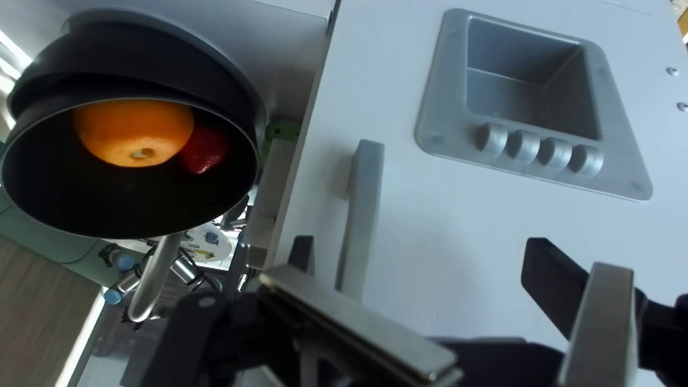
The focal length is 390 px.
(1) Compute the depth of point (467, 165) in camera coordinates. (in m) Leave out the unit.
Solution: 0.227
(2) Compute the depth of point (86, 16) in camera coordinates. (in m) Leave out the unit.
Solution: 0.285
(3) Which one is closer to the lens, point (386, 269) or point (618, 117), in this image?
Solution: point (386, 269)
